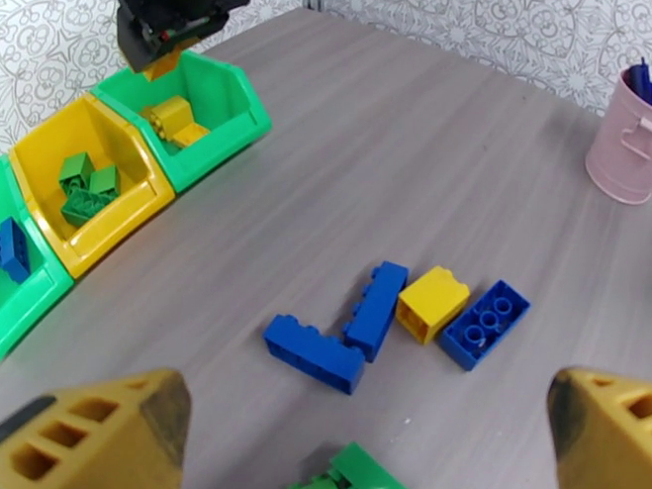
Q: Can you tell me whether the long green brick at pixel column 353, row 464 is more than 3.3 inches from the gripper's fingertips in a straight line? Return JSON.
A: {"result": true}
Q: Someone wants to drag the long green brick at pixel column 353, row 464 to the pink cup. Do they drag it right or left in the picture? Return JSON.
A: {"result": "right"}
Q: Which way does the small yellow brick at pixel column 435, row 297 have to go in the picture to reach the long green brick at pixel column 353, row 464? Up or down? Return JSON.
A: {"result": "down"}
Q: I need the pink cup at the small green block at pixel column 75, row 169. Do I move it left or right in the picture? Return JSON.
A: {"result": "left"}
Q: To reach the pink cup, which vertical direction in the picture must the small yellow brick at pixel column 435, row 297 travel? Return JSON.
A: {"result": "up"}
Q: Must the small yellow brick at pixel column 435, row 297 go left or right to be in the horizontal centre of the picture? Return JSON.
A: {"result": "left"}
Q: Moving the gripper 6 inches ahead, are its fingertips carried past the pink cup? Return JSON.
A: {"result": false}
